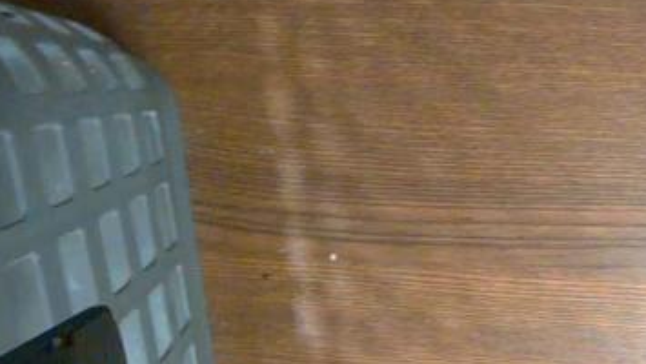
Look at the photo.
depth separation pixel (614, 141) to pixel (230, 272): 2.4 inches.
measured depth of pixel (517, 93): 10.7 inches.
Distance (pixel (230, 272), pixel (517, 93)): 6.9 inches.
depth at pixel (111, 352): 3.8 inches.
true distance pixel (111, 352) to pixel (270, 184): 8.5 inches.
